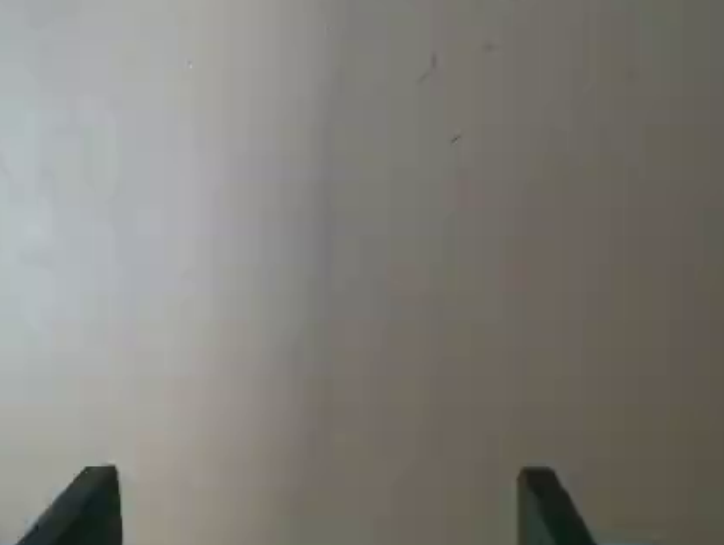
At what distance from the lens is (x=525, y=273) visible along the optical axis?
0.569 meters

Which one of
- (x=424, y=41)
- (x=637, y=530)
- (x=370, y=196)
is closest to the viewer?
(x=424, y=41)

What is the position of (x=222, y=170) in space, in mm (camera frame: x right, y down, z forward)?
(-116, -86, 561)

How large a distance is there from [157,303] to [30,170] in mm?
155

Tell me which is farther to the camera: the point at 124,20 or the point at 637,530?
the point at 637,530

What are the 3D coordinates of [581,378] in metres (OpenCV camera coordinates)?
(0.190, 0.091, 0.590)

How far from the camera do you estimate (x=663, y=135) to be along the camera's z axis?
533 mm

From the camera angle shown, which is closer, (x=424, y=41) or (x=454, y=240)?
(x=424, y=41)

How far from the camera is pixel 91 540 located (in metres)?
0.128

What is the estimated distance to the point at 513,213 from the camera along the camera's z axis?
1.825ft

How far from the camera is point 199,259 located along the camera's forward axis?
0.582 m

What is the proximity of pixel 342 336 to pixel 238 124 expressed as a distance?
0.200 meters

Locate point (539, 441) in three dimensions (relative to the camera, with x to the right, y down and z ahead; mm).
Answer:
(158, 149, 607)

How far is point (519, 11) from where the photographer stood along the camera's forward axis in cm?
51.5

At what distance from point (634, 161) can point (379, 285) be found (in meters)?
0.231

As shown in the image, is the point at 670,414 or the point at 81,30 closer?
the point at 81,30

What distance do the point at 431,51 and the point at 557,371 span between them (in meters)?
0.291

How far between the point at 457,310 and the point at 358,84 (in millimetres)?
206

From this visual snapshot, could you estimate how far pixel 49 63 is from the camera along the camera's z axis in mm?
544

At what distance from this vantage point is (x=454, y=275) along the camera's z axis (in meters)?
0.573

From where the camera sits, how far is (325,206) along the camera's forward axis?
56.4 centimetres

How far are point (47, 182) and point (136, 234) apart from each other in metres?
0.087

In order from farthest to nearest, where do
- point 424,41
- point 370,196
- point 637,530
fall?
point 637,530 → point 370,196 → point 424,41
